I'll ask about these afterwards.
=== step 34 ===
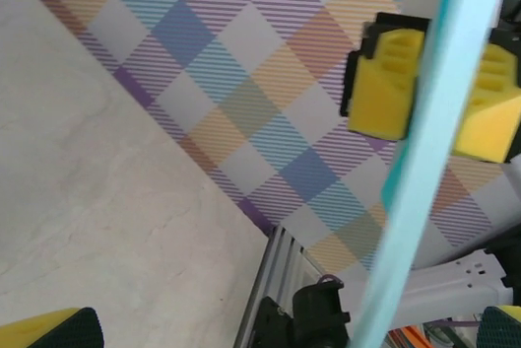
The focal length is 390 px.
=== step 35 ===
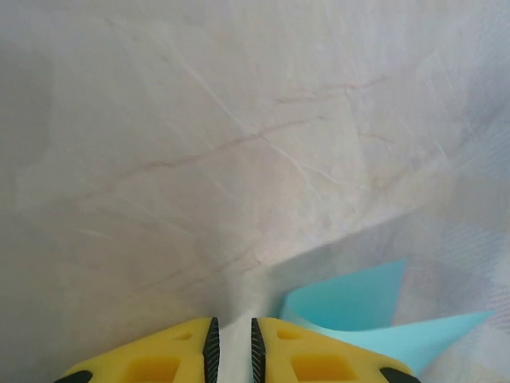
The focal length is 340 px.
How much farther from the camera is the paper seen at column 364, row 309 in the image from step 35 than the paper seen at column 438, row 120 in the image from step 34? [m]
0.030 m
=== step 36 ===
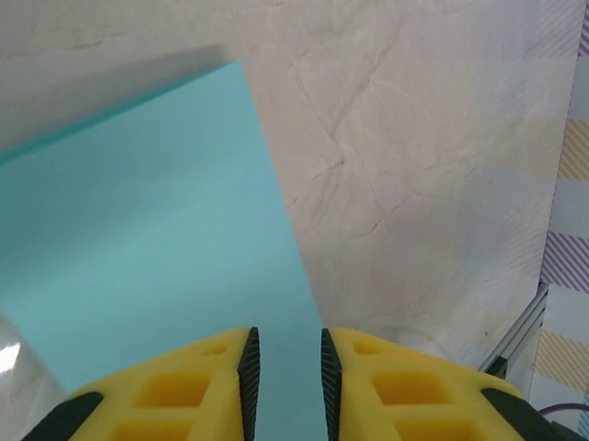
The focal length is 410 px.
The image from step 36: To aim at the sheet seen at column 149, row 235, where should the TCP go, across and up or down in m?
left 0.042 m, up 0.007 m
